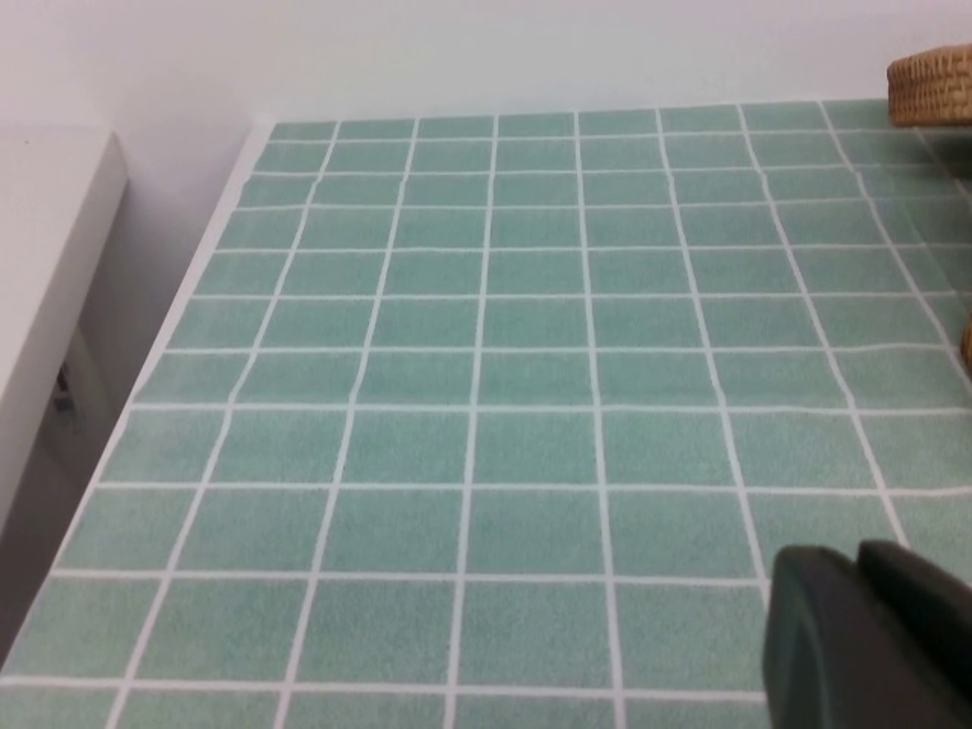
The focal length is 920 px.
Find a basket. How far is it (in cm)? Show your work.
Pixel: (930, 84)
Opposite edges: (929, 50), (929, 125)
Size in the image = 125 - 50 = 75 px
Real size ≈ 3.8 cm
Depth = focal length * real size / size in the image = 920 * 3.8 / 75 = 46.6 cm
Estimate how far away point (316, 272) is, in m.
0.500
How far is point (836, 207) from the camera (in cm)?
53.2
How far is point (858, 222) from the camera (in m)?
0.520
